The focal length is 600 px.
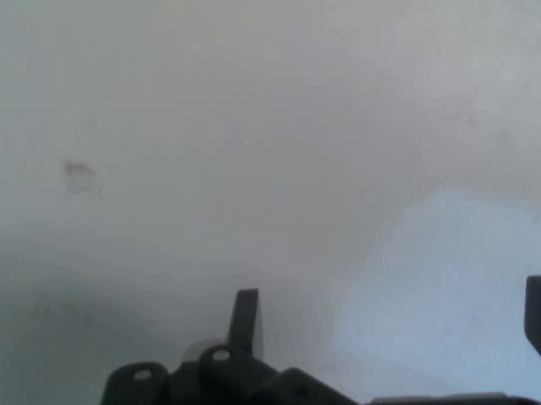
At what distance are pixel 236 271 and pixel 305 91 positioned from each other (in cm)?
9.8

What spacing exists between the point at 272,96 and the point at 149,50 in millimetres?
64

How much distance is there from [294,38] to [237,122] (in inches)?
1.95

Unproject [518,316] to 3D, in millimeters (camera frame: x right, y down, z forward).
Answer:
(130, 60, 315)

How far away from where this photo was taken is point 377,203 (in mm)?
305

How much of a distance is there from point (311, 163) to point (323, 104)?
30 mm

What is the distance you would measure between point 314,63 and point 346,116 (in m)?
0.030

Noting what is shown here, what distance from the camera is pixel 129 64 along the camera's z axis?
0.292m

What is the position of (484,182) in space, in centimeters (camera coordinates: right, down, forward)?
(10.9, -1.0, 30.5)

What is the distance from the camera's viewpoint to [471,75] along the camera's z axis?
0.976ft

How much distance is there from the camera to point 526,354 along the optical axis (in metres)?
0.318

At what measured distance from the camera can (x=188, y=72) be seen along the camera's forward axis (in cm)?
29.3

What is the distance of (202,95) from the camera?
0.295 m

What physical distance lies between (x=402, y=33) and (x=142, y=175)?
0.147 metres

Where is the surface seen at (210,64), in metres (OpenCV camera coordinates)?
(-0.029, -0.067, 0.293)

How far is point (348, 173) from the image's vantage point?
0.302 metres

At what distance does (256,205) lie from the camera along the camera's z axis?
30.4cm

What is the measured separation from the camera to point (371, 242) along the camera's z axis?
30.8 centimetres
